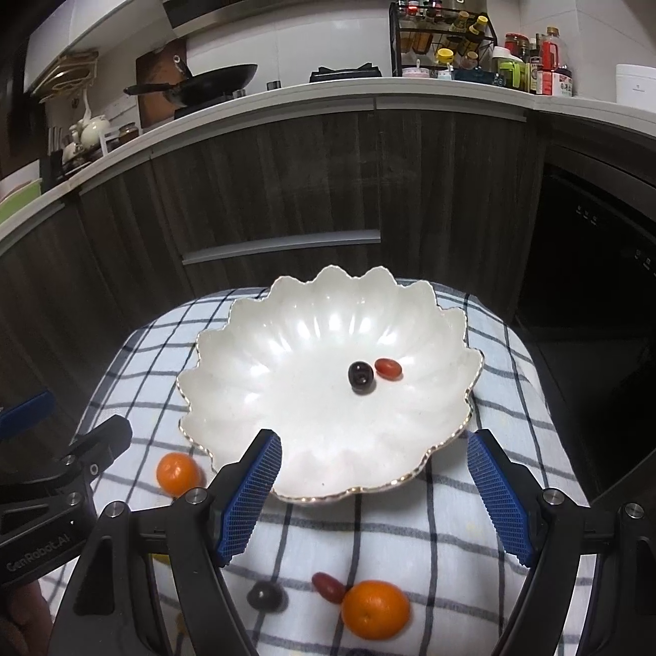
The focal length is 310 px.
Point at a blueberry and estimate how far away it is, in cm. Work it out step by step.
Pixel: (360, 372)
Opposite edges: (361, 361), (361, 393)
Span in pixels = 393 - 361 = 32 px
Real span ≈ 3.2 cm
Depth = focal length · real span / span in pixels = 310 · 3.2 / 32 = 31.0 cm
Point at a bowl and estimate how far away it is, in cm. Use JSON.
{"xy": [273, 370], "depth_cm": 34.4}
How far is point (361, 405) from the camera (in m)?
0.30
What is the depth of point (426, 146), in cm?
59.0
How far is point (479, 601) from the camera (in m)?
0.16
